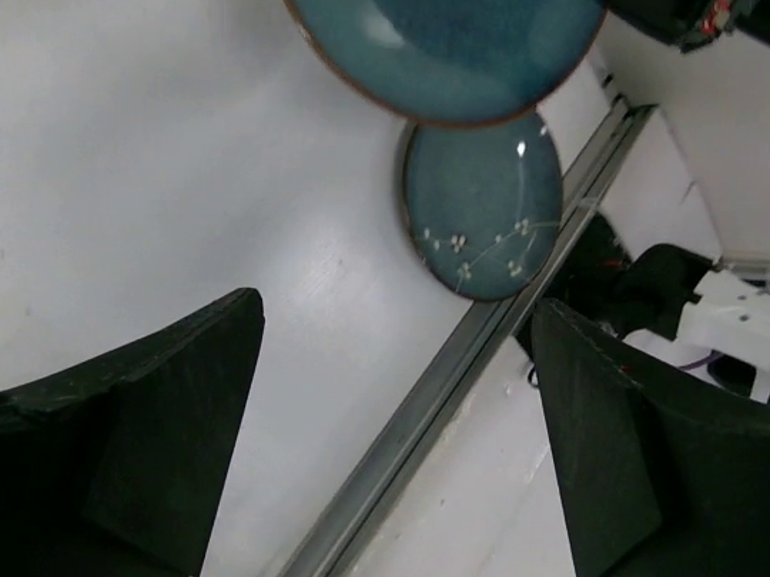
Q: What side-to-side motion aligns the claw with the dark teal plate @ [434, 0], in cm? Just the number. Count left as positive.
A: -1.4
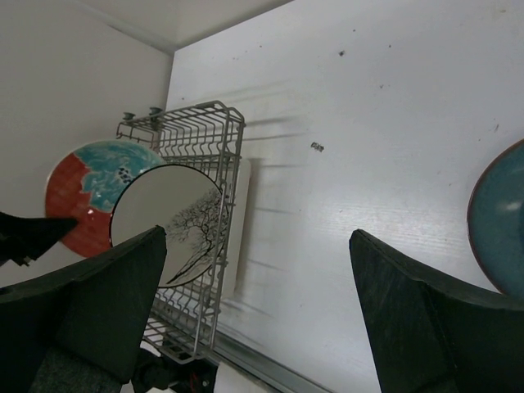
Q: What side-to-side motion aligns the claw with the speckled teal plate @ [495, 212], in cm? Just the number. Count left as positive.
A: -26.7
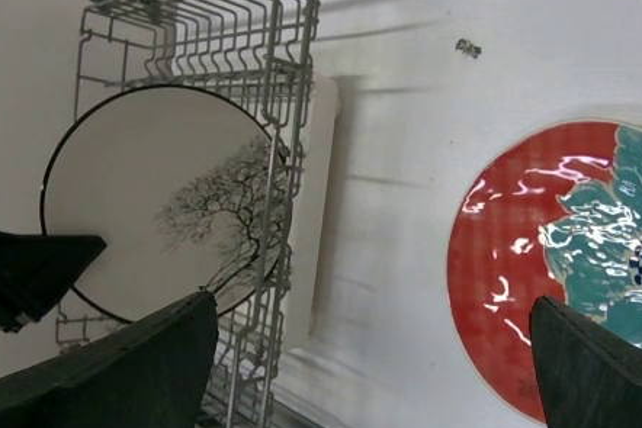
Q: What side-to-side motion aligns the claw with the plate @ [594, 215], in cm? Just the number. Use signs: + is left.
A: -14.5
